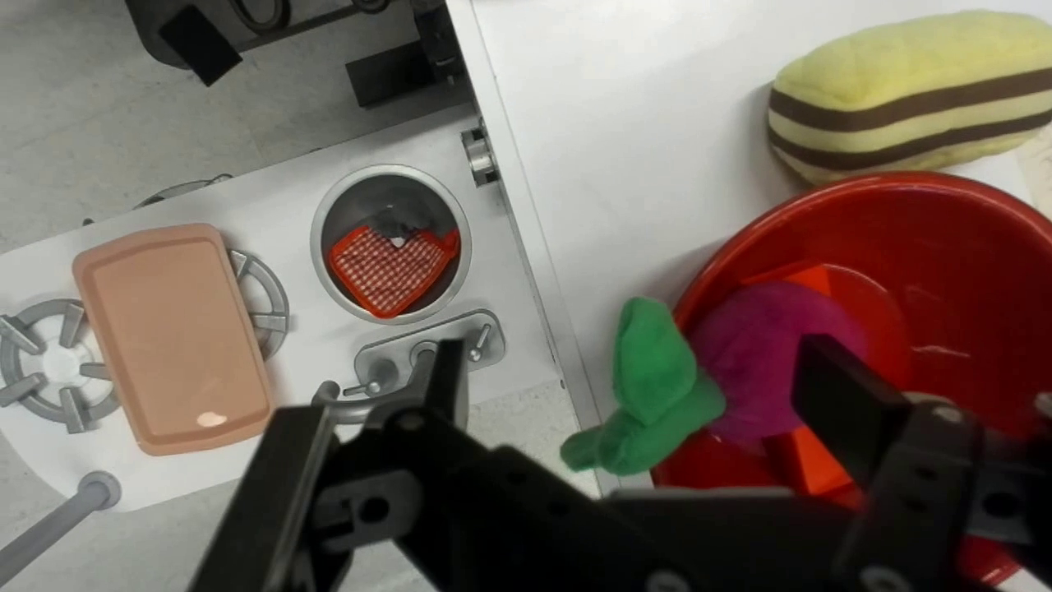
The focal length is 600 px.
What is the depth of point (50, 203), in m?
1.025
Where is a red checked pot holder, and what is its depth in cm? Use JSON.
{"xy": [389, 271], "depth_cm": 62.5}
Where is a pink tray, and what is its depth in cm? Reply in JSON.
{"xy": [172, 337], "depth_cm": 60.0}
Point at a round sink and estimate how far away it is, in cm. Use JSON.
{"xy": [316, 238], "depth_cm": 60.9}
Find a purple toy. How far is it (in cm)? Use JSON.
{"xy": [761, 353], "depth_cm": 19.0}
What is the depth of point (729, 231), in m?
0.238
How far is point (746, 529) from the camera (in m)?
0.090
